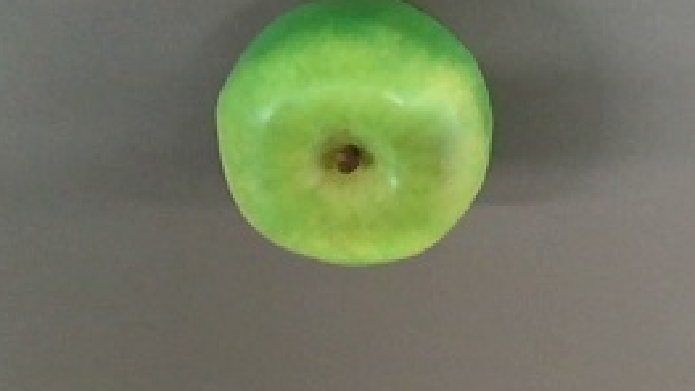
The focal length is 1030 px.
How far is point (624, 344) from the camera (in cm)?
37.4
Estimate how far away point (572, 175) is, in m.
0.353
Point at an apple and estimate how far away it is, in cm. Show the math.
Position in the image: (355, 120)
Endpoints: (218, 129), (490, 129)
Apparent size = 490 - 218 = 272 px
True size: about 7.8 cm
Depth = focal length * true size / apparent size = 1030 * 7.8 / 272 = 29.5 cm
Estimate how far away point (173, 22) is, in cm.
34.3
